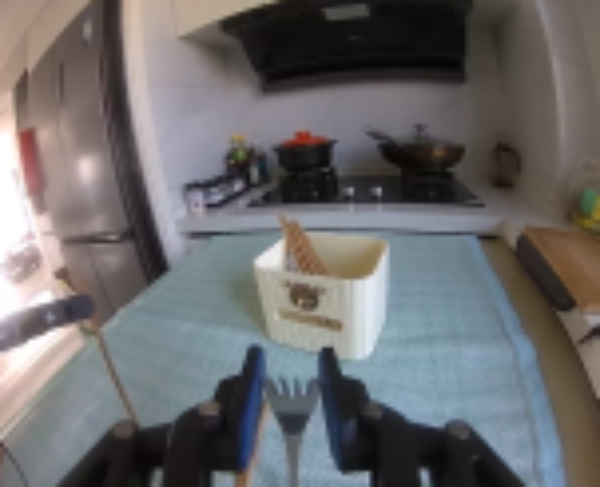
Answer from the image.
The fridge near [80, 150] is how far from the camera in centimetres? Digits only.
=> 88.2
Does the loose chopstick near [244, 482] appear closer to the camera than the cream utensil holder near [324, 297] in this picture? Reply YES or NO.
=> YES
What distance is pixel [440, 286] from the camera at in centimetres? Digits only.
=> 47.7
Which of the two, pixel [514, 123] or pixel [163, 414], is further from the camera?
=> pixel [514, 123]
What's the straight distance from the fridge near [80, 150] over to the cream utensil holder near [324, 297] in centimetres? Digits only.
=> 117.0
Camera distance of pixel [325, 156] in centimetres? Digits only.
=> 98.3
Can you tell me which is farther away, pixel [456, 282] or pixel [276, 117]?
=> pixel [276, 117]
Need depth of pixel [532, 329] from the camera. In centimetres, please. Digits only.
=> 32.4
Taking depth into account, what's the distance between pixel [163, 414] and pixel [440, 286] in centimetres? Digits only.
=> 49.0
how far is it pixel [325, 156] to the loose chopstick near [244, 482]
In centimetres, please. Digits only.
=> 95.9
